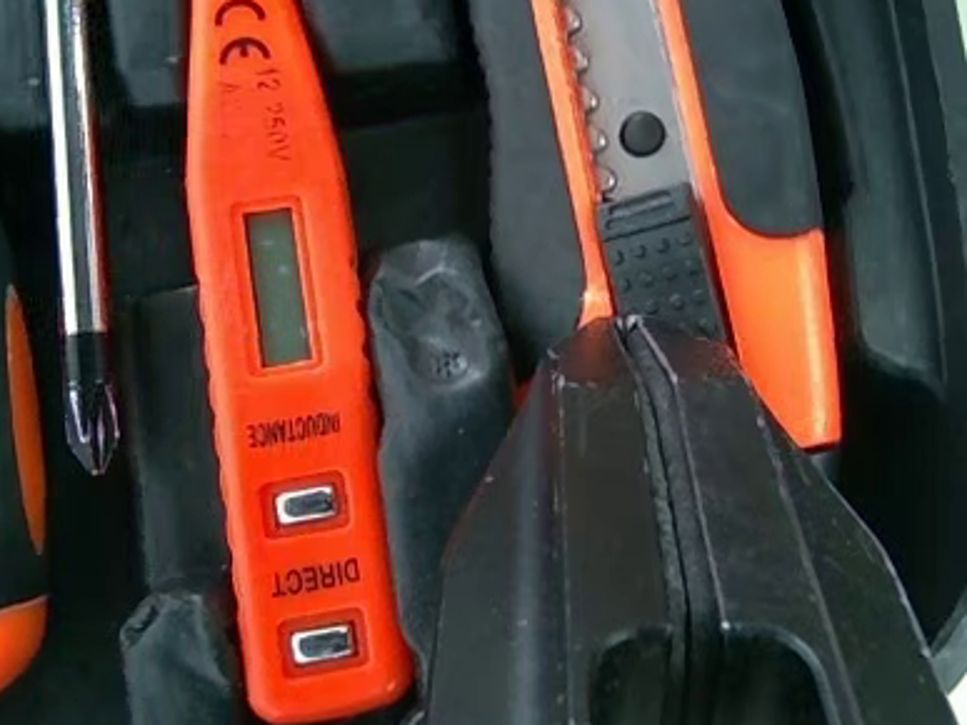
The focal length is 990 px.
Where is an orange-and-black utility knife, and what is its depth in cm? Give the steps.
Location: (655, 186)
Endpoints: (489, 92), (792, 52)
Apparent span = sqrt((792 - 489)^2 + (92 - 52)^2) = 306 px
Real span ≈ 3.4 cm
Distance = focal length * real span / apparent span = 990 * 3.4 / 306 = 11.0 cm
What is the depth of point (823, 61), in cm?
11.2
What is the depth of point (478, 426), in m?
0.106
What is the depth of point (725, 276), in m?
0.106
